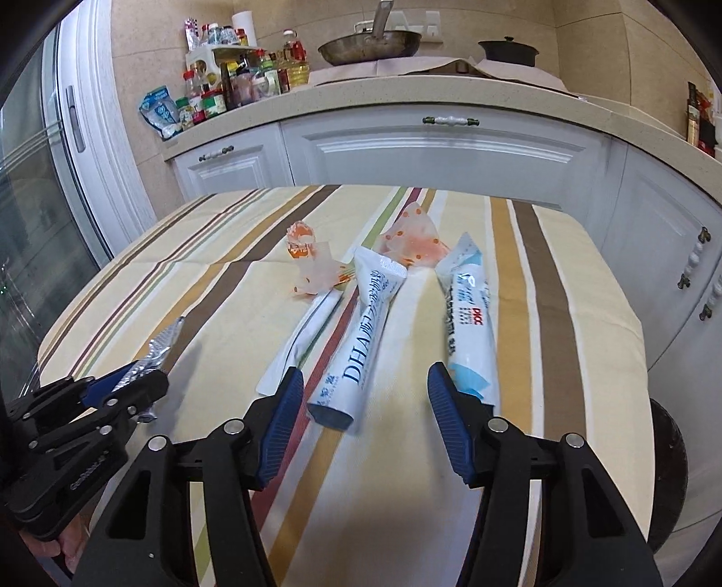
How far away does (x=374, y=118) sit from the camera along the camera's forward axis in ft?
1.646

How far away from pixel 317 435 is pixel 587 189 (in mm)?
758

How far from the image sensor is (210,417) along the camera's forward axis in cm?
14.5

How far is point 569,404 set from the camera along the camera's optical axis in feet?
0.399

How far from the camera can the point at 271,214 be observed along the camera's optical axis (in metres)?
0.359

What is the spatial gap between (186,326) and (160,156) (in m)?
0.764

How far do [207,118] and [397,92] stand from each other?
0.544 m

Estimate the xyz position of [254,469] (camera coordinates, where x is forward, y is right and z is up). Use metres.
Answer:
(0.063, -0.031, -0.047)

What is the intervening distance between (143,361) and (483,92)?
25.78 inches

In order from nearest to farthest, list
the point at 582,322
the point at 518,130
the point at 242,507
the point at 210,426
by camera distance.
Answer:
the point at 242,507 < the point at 210,426 < the point at 582,322 < the point at 518,130

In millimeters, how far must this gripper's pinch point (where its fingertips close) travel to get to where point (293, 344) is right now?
62

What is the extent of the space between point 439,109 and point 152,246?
0.618 m

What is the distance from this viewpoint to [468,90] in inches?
15.90

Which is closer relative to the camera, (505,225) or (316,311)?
(316,311)

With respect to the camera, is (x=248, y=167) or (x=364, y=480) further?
(x=248, y=167)

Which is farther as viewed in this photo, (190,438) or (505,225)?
(505,225)

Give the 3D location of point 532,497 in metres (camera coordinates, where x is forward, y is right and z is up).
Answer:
(0.091, 0.082, -0.094)

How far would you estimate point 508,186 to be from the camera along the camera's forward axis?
54.0 centimetres

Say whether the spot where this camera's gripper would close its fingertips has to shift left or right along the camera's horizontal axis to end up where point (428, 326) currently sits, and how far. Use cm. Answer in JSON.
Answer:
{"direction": "right", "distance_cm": 4.1}

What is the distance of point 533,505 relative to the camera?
88mm

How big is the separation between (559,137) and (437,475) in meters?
0.678

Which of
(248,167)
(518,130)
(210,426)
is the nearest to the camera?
(210,426)

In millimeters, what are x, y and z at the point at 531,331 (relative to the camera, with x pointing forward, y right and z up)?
(165, 114, -19)

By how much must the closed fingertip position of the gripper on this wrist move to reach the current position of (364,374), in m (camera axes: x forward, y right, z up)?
(0.003, -0.001, 0.002)

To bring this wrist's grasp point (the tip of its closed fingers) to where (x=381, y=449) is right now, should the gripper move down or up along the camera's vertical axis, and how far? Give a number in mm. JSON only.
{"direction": "down", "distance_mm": 37}

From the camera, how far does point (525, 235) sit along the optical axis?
0.836ft

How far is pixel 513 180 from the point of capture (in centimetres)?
52.7
